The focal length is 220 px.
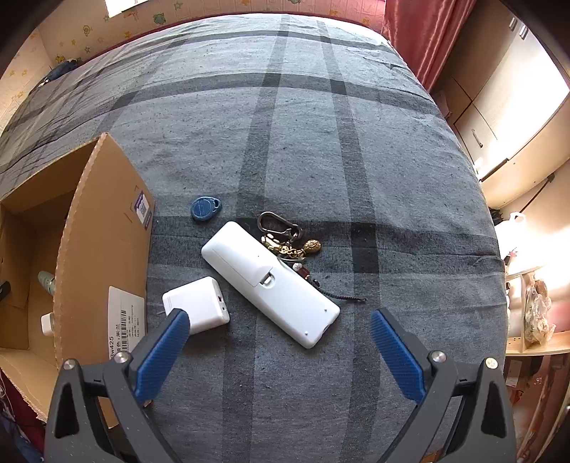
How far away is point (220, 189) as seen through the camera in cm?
22.4

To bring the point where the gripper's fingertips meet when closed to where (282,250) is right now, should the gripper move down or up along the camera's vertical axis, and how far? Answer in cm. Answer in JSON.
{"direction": "up", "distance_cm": 3.4}

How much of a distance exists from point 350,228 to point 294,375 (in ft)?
0.502

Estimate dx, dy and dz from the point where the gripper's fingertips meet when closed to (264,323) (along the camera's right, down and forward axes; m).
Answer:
(-0.016, 0.032, 0.057)

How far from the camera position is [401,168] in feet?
0.806

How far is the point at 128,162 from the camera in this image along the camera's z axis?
0.496 feet

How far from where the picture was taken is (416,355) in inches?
2.62

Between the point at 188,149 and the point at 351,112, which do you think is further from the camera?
the point at 351,112

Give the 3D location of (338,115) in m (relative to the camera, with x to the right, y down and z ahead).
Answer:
(0.085, -0.195, 0.275)

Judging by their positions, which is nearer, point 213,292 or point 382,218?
point 213,292

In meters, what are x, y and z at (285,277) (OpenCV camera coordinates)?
(0.004, 0.026, 0.188)

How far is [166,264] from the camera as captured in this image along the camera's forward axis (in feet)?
0.651

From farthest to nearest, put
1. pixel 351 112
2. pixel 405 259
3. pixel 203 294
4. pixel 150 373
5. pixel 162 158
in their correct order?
1. pixel 351 112
2. pixel 162 158
3. pixel 405 259
4. pixel 203 294
5. pixel 150 373

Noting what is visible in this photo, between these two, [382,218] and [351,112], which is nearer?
[382,218]

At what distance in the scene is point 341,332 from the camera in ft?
0.602

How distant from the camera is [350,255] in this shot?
0.208 meters

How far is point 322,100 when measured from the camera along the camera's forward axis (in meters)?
0.285

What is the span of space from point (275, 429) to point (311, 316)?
117mm

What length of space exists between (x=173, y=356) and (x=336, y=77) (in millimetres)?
463

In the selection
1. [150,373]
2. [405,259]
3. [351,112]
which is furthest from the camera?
[351,112]

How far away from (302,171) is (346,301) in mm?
146

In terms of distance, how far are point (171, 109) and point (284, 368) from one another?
39.2cm

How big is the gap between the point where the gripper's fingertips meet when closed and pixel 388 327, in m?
0.063

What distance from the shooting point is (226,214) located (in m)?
0.218

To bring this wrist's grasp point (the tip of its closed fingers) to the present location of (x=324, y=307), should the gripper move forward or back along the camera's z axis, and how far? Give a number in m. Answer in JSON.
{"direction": "forward", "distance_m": 0.053}

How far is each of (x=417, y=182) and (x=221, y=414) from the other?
346mm

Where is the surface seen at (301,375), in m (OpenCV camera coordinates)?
(0.018, 0.114, 0.170)
